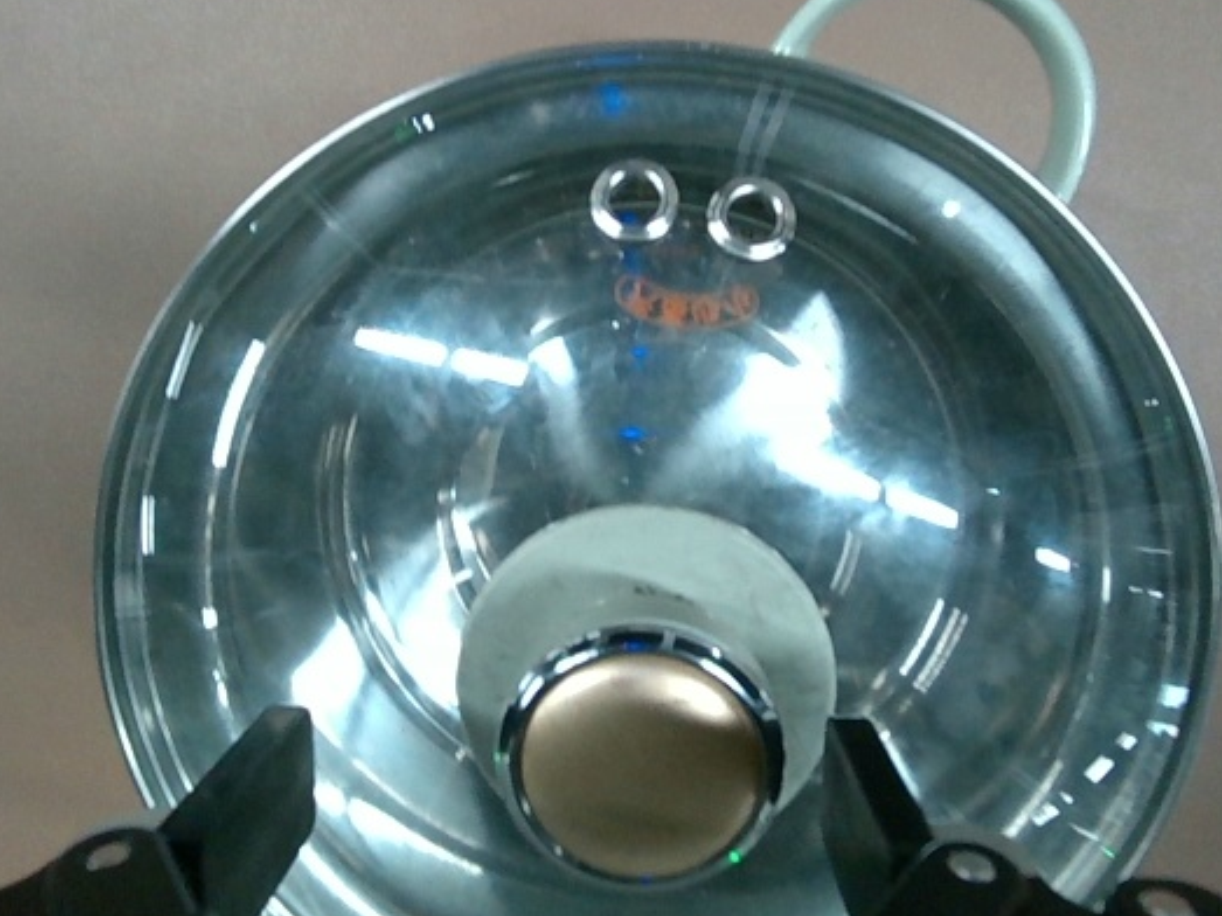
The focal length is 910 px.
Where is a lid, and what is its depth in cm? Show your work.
Position in the image: (725, 286)
Edges: (103, 508), (1213, 508)
Apparent size = 1213 - 103 = 1110 px
Actual size ≈ 22.6 cm
Depth = focal length × actual size / apparent size = 910 × 22.6 / 1110 = 18.5 cm
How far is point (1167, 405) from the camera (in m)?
0.18
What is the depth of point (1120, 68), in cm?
29.7
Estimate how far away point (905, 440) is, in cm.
19.7
